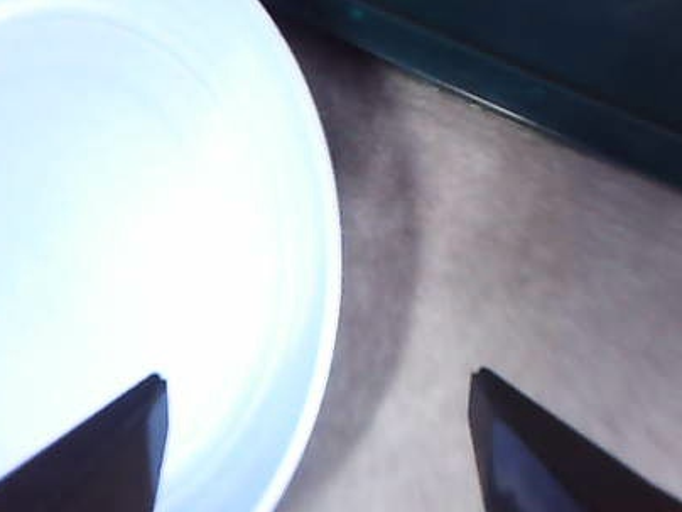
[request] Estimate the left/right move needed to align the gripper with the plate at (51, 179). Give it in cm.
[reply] left: 7.9
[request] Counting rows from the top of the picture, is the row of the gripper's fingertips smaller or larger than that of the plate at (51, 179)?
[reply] larger
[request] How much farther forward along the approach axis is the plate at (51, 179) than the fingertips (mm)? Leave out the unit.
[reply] 109
